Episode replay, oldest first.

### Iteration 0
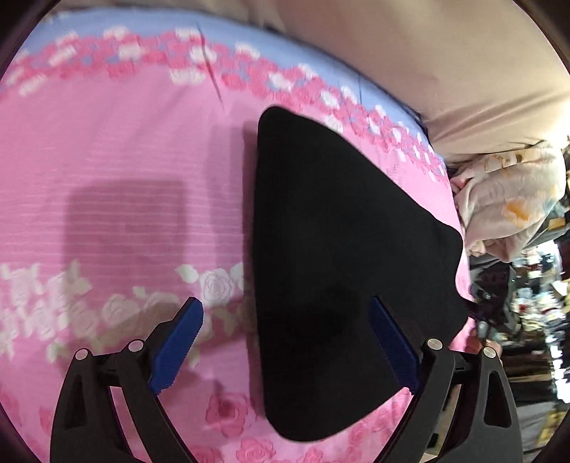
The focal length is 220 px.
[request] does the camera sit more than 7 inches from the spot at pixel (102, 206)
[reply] Nope.

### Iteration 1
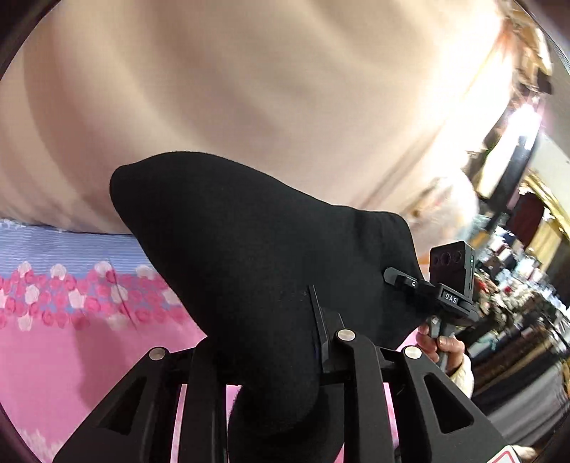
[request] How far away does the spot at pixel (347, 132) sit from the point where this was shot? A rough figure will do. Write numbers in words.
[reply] Fourteen inches.
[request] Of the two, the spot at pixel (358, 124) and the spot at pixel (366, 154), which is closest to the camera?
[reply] The spot at pixel (358, 124).
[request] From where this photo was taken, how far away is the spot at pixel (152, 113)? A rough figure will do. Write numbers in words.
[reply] Seven inches.
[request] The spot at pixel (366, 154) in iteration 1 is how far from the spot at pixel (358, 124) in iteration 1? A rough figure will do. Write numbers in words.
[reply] Four inches.
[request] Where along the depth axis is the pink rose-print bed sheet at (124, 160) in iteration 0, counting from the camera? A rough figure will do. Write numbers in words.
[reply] Five inches.
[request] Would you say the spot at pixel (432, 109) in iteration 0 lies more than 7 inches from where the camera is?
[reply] Yep.
